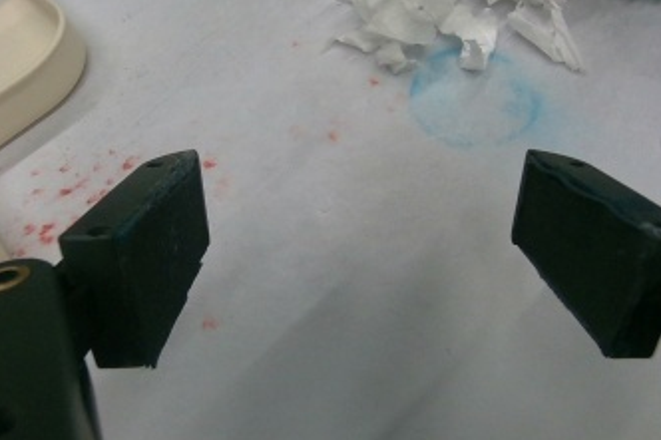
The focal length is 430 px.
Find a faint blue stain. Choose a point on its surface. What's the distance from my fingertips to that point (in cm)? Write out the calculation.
Where the fingertips would meet: pixel (357, 186), depth ≈ 10.8 cm
Faint blue stain: pixel (474, 108), depth ≈ 15.3 cm
Forward = object depth − fingertip depth = 15.3 − 10.8 = 4.5 cm
Right of the fingertips ≈ 4.3 cm
Down from the fingertips ≈ -3.0 cm
Distance = √(forward² + right² + down²) = √(4.5² + 4.3² + (-3.0)²) = 6.9 cm
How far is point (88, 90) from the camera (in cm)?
18.5
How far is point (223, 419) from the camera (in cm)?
11.4
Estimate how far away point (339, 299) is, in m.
0.126
